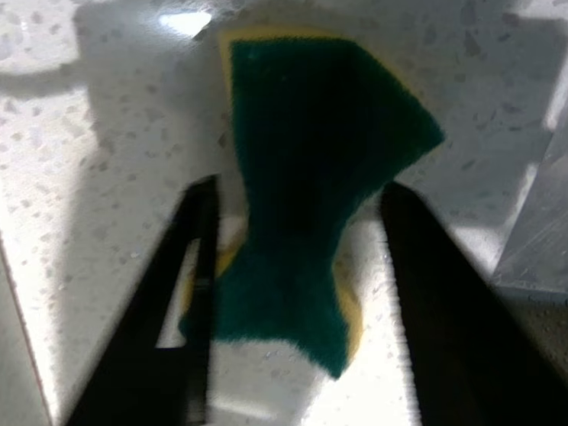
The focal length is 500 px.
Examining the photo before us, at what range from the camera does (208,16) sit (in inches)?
4.39

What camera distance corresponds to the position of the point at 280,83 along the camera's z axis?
11.3 centimetres

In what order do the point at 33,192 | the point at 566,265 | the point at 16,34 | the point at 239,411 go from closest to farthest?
1. the point at 16,34
2. the point at 33,192
3. the point at 239,411
4. the point at 566,265

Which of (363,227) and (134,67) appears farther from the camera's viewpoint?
(363,227)

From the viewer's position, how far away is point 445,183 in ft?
0.444

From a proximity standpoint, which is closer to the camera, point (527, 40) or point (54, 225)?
point (527, 40)

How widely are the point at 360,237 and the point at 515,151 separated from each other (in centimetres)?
4.7

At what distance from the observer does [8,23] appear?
0.368 ft

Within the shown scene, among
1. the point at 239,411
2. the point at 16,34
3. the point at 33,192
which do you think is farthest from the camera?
the point at 239,411

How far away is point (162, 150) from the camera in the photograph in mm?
130

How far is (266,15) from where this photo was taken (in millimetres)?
112

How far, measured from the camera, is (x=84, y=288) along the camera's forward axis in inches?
6.21

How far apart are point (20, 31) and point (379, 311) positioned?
130 mm

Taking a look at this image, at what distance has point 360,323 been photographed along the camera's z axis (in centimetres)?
16.5

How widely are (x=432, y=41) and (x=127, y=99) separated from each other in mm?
75

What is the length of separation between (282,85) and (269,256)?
0.043 metres

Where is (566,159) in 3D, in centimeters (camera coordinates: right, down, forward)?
(20.1, -3.8, 36.4)

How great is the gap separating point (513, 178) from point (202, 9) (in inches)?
3.58

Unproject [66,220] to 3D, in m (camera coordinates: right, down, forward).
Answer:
(-0.065, 0.002, 0.143)

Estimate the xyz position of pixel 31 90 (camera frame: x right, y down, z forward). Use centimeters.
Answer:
(-6.4, -3.1, 12.1)

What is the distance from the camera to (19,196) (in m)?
0.139

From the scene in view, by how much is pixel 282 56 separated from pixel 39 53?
5.9cm

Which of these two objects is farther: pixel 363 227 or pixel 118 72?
pixel 363 227
